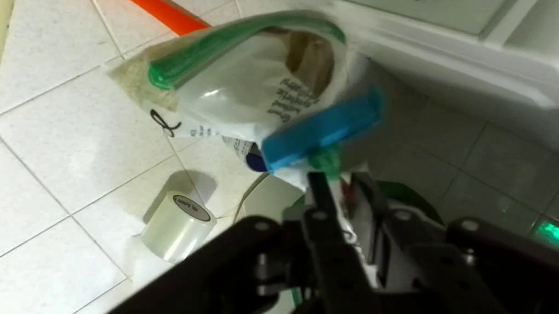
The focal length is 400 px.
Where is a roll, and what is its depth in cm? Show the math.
Pixel: (181, 223)
Edge pixels: (159, 256), (195, 202)
Span in the image = sqrt((195 - 159)**2 + (256 - 202)**2) = 65 px
Physical span ~ 6.4 cm
Depth = focal length * physical span / span in the image = 400 * 6.4 / 65 = 39.4 cm
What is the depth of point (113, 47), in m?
0.32
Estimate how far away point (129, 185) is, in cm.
38.2
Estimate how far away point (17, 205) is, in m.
0.33
